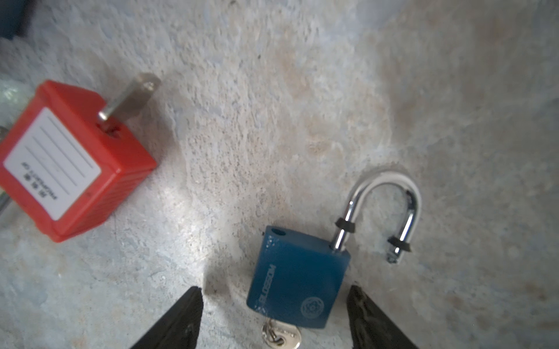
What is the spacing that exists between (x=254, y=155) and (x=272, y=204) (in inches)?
0.88

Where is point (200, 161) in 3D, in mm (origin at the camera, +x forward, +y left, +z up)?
(89, 31, 11)

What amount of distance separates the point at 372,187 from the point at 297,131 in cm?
4.0

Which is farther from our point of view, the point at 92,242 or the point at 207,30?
the point at 92,242

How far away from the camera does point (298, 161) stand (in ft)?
0.28

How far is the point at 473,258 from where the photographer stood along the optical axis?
8.9 centimetres

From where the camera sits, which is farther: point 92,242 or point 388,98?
point 92,242

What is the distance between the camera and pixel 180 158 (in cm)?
8.9

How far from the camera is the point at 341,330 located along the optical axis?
0.10m

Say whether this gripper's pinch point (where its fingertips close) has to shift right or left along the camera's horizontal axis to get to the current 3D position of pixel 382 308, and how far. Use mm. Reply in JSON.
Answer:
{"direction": "right", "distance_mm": 57}

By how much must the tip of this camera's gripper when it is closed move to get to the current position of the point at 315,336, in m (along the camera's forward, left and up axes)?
(0.008, -0.025, -0.022)

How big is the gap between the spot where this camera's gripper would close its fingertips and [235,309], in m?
0.02

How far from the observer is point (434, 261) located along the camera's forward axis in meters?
0.09

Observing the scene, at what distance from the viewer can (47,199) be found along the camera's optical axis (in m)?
0.07

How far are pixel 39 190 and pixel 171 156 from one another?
0.157 ft

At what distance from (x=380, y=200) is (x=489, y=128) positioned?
1.93 inches

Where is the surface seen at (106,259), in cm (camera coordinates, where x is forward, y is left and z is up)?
(10.2, 8.5, -3.5)

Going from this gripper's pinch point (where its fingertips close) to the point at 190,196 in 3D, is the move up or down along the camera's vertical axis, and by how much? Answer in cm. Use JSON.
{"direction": "up", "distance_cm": 4.7}

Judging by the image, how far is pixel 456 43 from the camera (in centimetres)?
7.5

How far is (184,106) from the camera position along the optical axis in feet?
0.28

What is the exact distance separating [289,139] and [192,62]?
1.98 inches

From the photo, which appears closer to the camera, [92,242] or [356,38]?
[356,38]

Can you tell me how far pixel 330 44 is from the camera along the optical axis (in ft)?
0.25

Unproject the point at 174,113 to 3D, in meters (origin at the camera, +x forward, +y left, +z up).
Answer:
(0.086, 0.042, 0.030)

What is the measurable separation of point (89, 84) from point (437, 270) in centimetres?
17.6
